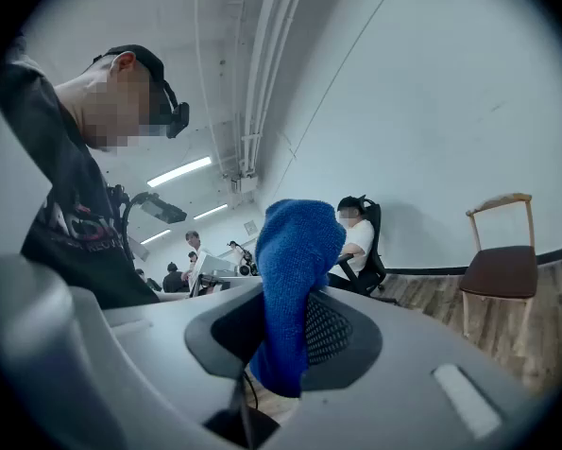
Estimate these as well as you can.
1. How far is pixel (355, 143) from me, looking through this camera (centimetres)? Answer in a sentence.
In camera coordinates, pixel (355, 143) has a depth of 114.2 centimetres.
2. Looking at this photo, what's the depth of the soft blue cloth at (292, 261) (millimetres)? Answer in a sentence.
The distance from the camera to the soft blue cloth at (292, 261) is 87 millimetres.
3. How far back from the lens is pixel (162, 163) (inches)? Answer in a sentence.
Seen from the camera, pixel (162, 163) lies at a depth of 85.4 inches.
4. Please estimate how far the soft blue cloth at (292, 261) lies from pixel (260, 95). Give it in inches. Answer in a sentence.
The Euclidean distance from the soft blue cloth at (292, 261) to pixel (260, 95) measures 78.3 inches.
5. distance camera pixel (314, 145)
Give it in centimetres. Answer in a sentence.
From the lens, pixel (314, 145) is about 161.7 centimetres away.
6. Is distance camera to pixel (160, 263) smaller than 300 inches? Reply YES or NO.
YES
